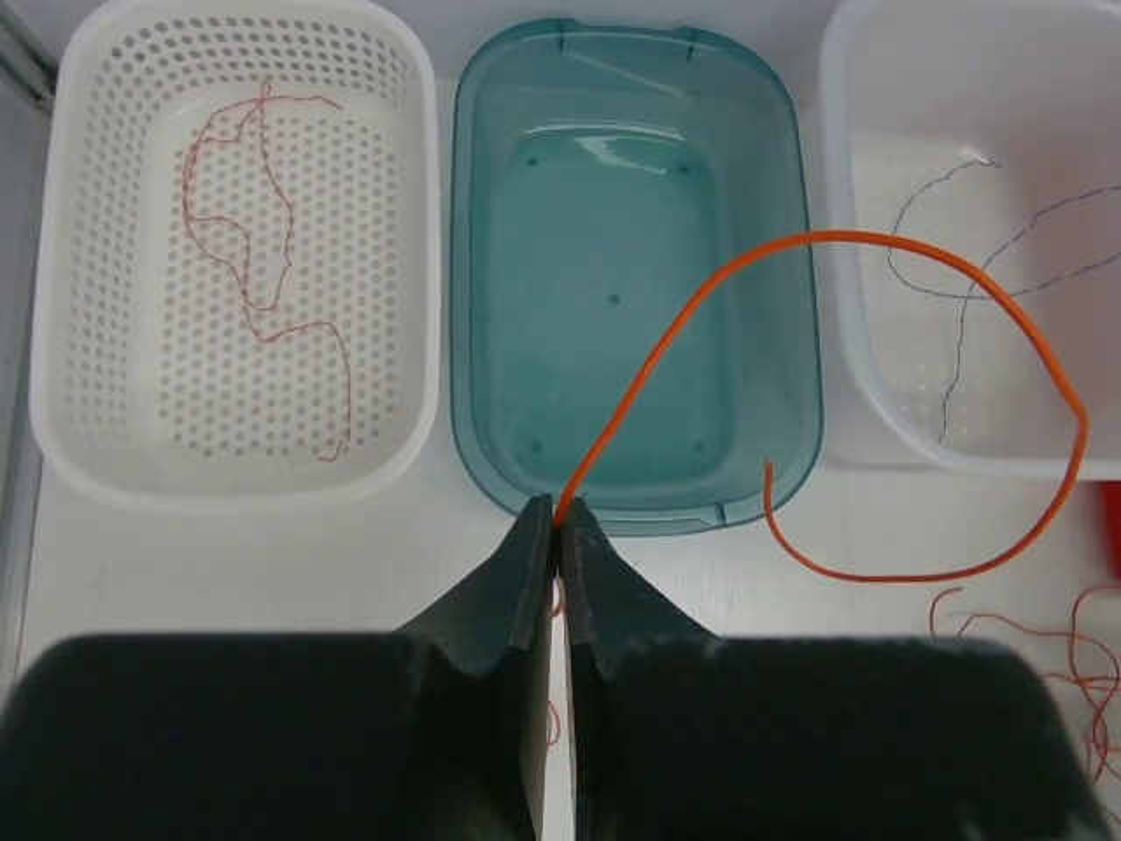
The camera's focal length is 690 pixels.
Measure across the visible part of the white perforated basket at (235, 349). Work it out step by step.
Physical span ≈ 24.4 cm
Edge pixels: (41, 256), (438, 256)
Apparent span = 438 - 41 = 397 px
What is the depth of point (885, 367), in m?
0.55
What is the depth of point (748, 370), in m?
0.54
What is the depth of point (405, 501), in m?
0.51
